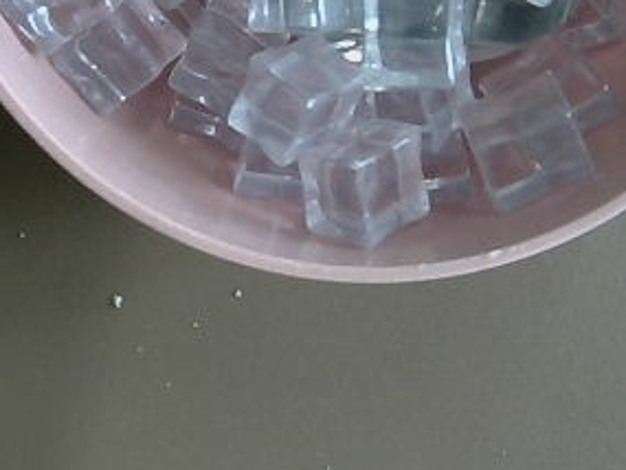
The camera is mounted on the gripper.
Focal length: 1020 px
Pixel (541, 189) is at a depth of 243 millimetres.
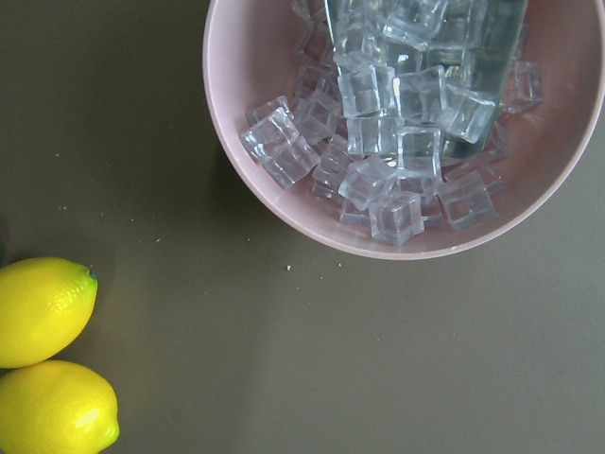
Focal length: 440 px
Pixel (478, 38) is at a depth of 226 millimetres.
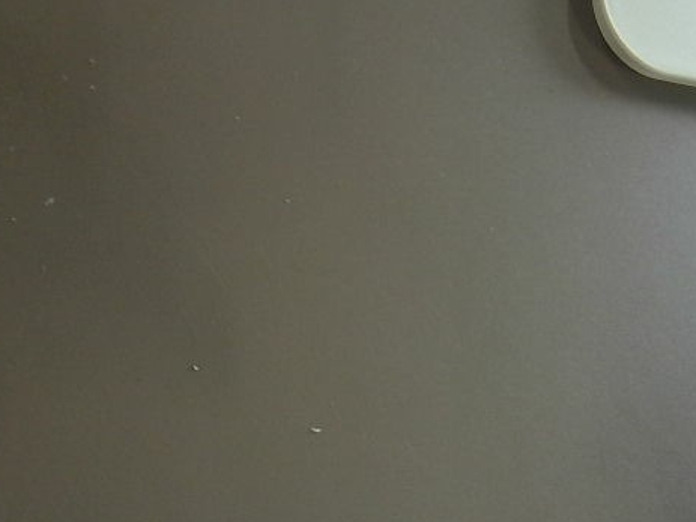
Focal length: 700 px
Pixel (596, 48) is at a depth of 317 millimetres.
